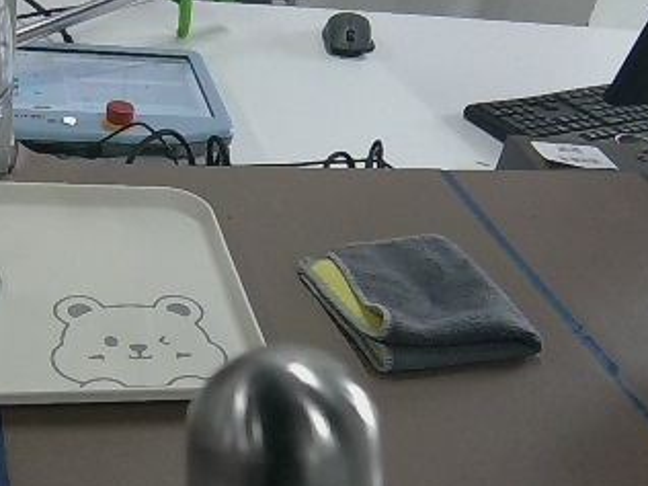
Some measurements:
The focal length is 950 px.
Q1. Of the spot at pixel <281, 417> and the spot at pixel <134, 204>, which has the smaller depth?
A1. The spot at pixel <281, 417>.

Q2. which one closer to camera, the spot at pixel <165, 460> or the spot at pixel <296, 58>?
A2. The spot at pixel <165, 460>.

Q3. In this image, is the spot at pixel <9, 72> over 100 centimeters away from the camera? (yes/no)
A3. No.

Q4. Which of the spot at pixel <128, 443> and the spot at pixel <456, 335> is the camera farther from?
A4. The spot at pixel <456, 335>.

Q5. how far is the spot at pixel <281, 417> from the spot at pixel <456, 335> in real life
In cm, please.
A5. 51.4 centimeters.

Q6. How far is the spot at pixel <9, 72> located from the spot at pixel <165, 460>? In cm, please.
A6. 21.7 centimeters.

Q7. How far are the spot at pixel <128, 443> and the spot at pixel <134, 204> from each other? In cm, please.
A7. 24.2 centimeters.

